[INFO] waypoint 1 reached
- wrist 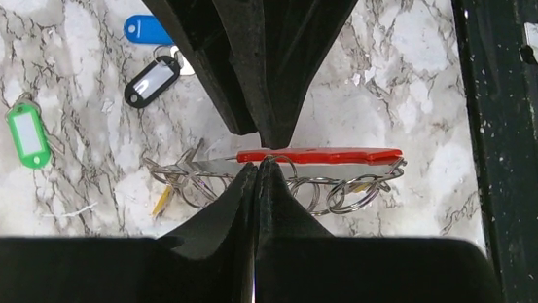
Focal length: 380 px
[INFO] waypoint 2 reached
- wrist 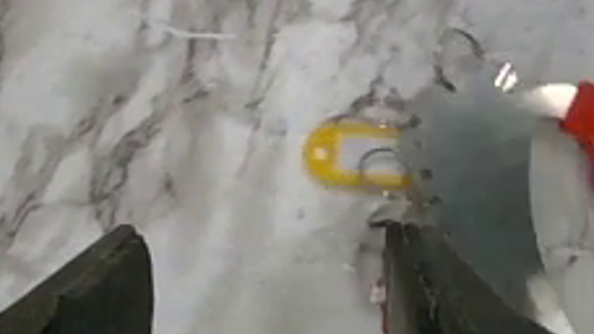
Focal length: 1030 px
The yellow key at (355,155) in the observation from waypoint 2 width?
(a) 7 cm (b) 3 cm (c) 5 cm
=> (b)
